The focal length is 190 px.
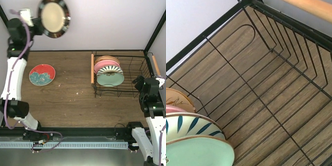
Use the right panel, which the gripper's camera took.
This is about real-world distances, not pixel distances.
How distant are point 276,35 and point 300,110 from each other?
192 mm

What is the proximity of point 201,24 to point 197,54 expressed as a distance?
10.1 centimetres

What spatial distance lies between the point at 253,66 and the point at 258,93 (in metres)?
0.08

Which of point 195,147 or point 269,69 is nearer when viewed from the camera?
point 195,147

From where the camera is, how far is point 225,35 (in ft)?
1.95

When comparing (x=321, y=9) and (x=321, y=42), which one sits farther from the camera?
(x=321, y=42)

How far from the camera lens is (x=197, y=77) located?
55.3 centimetres

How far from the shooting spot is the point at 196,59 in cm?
60.0

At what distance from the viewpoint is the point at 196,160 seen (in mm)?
311

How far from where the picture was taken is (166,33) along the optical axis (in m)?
0.57

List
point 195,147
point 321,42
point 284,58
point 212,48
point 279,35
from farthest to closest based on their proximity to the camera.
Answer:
point 212,48 → point 279,35 → point 284,58 → point 195,147 → point 321,42

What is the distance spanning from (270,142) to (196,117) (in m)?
0.15

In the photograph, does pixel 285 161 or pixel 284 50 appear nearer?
pixel 285 161

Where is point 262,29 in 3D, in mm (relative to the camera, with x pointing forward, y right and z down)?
(534, 38, -153)

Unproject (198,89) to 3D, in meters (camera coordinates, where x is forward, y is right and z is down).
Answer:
(0.527, -0.140, 0.017)

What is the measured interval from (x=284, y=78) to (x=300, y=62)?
0.05 meters

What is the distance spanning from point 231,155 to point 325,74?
22.3cm

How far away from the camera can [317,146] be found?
334mm

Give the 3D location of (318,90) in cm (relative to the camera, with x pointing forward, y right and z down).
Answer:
(38.0, 13.6, 1.5)

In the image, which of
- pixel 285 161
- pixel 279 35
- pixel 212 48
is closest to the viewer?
pixel 285 161

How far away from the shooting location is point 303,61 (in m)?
0.42

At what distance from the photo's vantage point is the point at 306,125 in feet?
1.18

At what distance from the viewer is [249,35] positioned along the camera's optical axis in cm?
54.8
